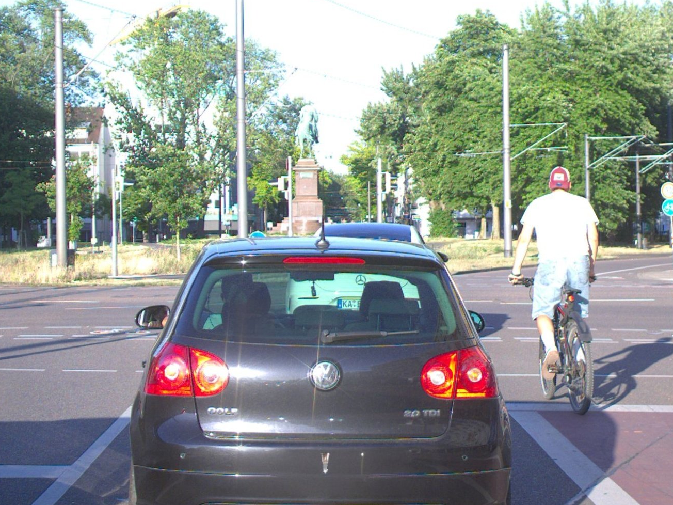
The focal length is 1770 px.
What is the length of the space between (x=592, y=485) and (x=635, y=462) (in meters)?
1.16

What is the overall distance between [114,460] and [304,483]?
4.20 meters

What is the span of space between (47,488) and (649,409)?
625cm

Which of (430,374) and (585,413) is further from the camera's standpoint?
(585,413)

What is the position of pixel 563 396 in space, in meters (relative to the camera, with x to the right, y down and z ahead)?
(1.95, 1.22, 15.15)

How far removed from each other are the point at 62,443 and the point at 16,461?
3.12 ft

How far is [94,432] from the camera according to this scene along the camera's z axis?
12675mm

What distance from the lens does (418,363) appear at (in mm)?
7382

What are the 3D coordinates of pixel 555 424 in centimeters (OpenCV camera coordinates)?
(168, 132, 1362)

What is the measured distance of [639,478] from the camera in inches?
430

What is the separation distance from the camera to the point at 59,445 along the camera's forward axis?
12008 mm

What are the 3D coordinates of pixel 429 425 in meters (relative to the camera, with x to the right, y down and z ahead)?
(0.39, 0.71, 7.34)

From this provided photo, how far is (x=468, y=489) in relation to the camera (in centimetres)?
732

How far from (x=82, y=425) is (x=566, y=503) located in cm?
449

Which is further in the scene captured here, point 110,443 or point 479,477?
point 110,443

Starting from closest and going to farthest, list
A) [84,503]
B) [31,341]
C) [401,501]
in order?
[401,501] < [84,503] < [31,341]

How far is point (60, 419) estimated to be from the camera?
13374mm

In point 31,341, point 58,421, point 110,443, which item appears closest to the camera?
point 110,443

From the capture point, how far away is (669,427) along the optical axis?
13.6m

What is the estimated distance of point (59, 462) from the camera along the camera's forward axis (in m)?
11.1

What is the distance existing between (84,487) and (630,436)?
4474 millimetres

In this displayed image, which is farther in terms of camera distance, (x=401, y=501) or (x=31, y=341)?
(x=31, y=341)

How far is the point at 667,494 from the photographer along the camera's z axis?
10.3m
